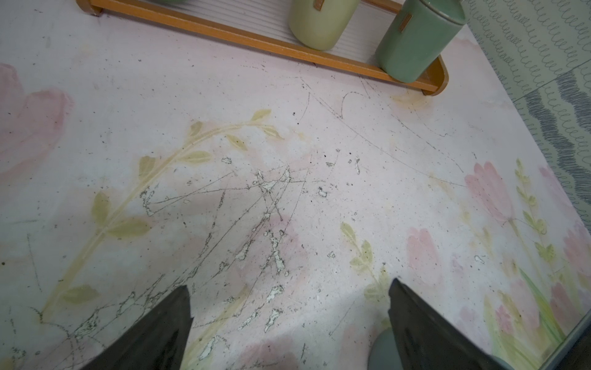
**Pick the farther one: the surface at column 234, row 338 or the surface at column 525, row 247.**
the surface at column 525, row 247

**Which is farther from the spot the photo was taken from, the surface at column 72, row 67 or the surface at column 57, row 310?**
the surface at column 72, row 67

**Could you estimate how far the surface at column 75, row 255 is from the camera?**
0.155 metres

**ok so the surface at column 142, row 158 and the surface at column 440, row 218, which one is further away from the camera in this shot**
the surface at column 440, row 218

